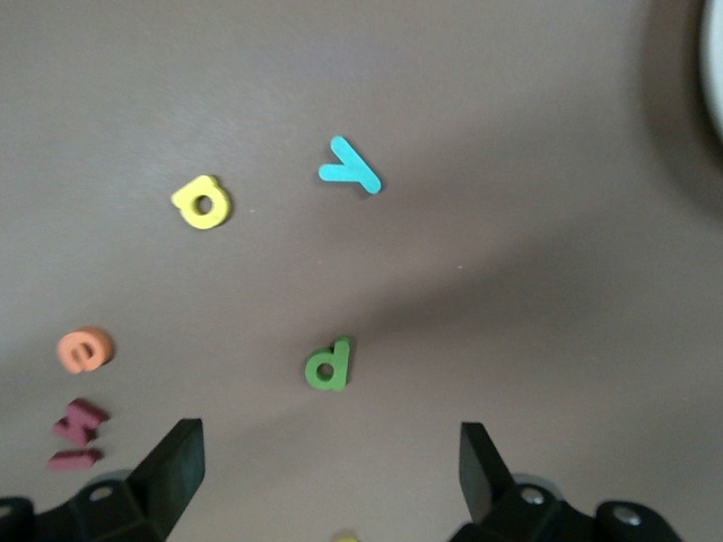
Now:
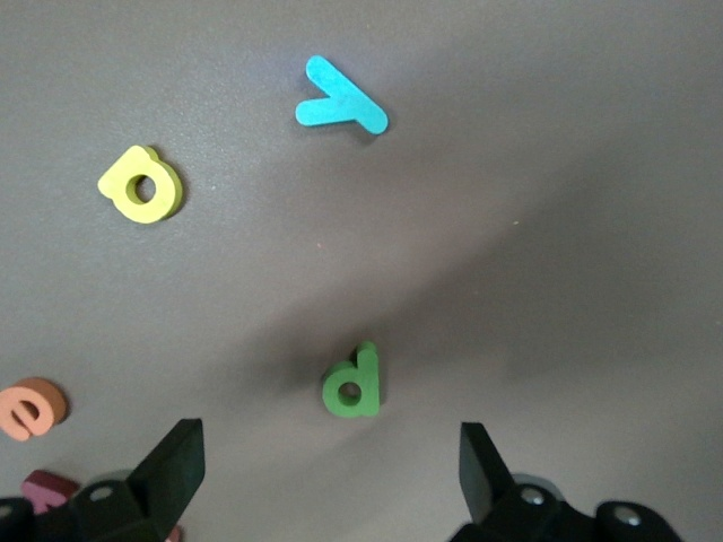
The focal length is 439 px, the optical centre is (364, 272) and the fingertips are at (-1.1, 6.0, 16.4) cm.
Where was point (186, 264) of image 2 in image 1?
[222, 261]
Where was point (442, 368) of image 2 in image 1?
[396, 363]
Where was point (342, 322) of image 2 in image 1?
[328, 319]
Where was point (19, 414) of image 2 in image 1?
[77, 353]
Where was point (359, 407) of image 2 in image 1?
[330, 383]
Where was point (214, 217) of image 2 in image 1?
[248, 231]
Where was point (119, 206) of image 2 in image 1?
[183, 213]
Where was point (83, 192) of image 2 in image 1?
[158, 199]
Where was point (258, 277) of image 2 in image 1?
[272, 278]
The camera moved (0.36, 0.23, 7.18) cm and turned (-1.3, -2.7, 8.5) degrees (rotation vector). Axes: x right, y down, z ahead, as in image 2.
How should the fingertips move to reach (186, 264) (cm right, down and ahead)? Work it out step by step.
In image 1: (222, 261)
Lens distortion: small
Corrected for the turn = (222, 261) rotated by (1.3, 2.7, -8.5) degrees = (244, 271)
Disparity in x = 244 − 186 = 58 px
Pixels from centre = 244 − 364 = -120 px
Depth = (focal length × move right − pixels from centre × move ahead) / disparity = (439 × 0.36 − (-120) × 7.18) / 58 = (158.04 − (-861.6)) / 58 = 1019.64 / 58 = 17.6 cm
Right of the camera = (x − centre x) × depth / focal length = (186 − 364) × 17.6 / 439 = -7.1 cm
Down from the camera = (y − centre y) × depth / focal length = (264 − 272) × 17.6 / 439 = -0.3 cm
Offset = (right, down, depth) − fingertips = (-7.1, -0.3, 17.6) − (-1.1, 6.0, 16.4) = (-6.0, -6.3, 1.2) cm
Between the fingers? no
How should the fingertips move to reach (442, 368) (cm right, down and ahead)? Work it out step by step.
In image 1: (396, 363)
Lens distortion: small
Corrected for the turn = (396, 363) rotated by (1.3, 2.7, -8.5) degrees = (429, 346)
Disparity in y = 346 − 368 = -22 px
Pixels from centre = 346 − 272 = 74 px
Depth = (focal length × move down − pixels from centre × move ahead) / disparity = (439 × 0.23 − 74 × 7.18) / (-22) = (100.97 − 531.32) / (-22) = -430.35 / (-22) = 19.6 cm
Right of the camera = (x − centre x) × depth / focal length = (442 − 364) × 19.6 / 439 = 3.5 cm
Down from the camera = (y − centre y) × depth / focal length = (368 − 272) × 19.6 / 439 = 4.3 cm
Offset = (right, down, depth) − fingertips = (3.5, 4.3, 19.6) − (-1.1, 6.0, 16.4) = (4.6, -1.7, 3.2) cm
Between the fingers? no
